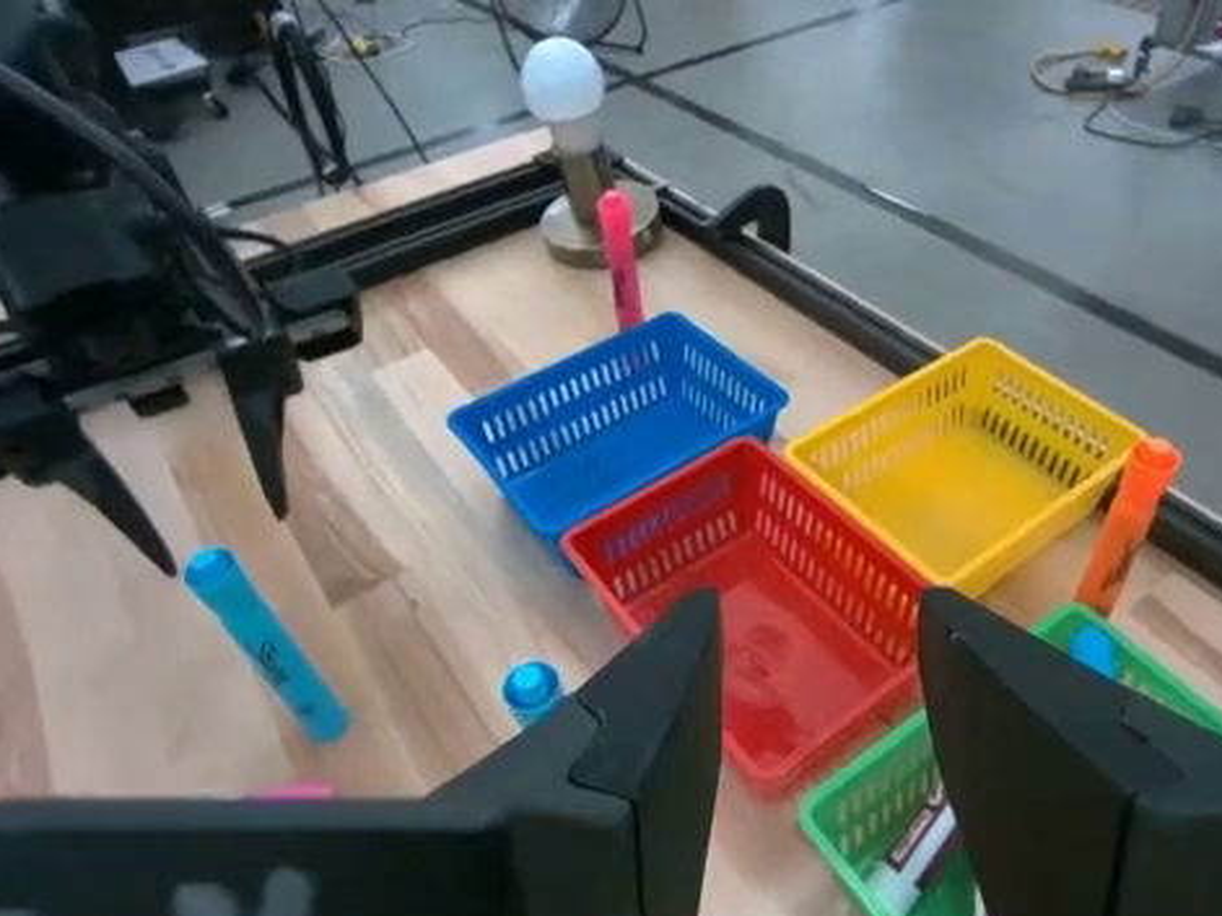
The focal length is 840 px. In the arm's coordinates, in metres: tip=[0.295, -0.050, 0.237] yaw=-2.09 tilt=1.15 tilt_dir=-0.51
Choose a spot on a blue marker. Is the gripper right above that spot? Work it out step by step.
Blue marker: at (214, 574)
Where the gripper would land: below the picture
Error right in the picture ≈ -0.202 m
Error up in the picture ≈ 0.122 m
Picture right, in the arm's axes = (cos(yaw), sin(yaw)) = (cos(-2.09), sin(-2.09)) = (-0.496, -0.868)
Picture up, in the arm's axes = (-sin(yaw), cos(yaw)) = (0.868, -0.496)
Move = error right · picture right + error up · picture up = -0.202 · (-0.496, -0.868) + 0.122 · (0.868, -0.496) = (0.206, 0.115) m
New position = tip + move = (0.295, -0.050) + (0.206, 0.115) = (0.501, 0.065) m
Distance to move = √(0.206² + 0.115²) = 0.236 m
Lined up (within 0.02 m)? 0.236 ≥ 0.02, so no
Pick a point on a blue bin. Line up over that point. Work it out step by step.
Blue bin: at (613, 416)
Where the gripper would land: below the picture
Error right in the picture ≈ -0.092 m
Error up in the picture ≈ 0.325 m
Picture right, in the arm's axes = (cos(yaw), sin(yaw)) = (cos(-2.09), sin(-2.09)) = (-0.496, -0.868)
Picture up, in the arm's axes = (-sin(yaw), cos(yaw)) = (0.868, -0.496)
Move = error right · picture right + error up · picture up = -0.092 · (-0.496, -0.868) + 0.325 · (0.868, -0.496) = (0.328, -0.081) m
New position = tip + move = (0.295, -0.050) + (0.328, -0.081) = (0.623, -0.131) m
Distance to move = √(0.328² + (-0.081)²) = 0.338 m
Lined up before moving (within 0.02 m)? 0.338 ≥ 0.02, so no
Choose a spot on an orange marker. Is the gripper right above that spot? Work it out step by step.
Orange marker: at (1155, 458)
Where the gripper would land: below the picture
Error right in the picture ≈ 0.147 m
Error up in the picture ≈ 0.170 m
Picture right, in the arm's axes = (cos(yaw), sin(yaw)) = (cos(-2.09), sin(-2.09)) = (-0.496, -0.868)
Picture up, in the arm's axes = (-sin(yaw), cos(yaw)) = (0.868, -0.496)
Move = error right · picture right + error up · picture up = 0.147 · (-0.496, -0.868) + 0.170 · (0.868, -0.496) = (0.075, -0.212) m
New position = tip + move = (0.295, -0.050) + (0.075, -0.212) = (0.370, -0.262) m
Distance to move = √(0.075² + (-0.212)²) = 0.225 m
Lined up (within 0.02 m)? 0.225 ≥ 0.02, so no
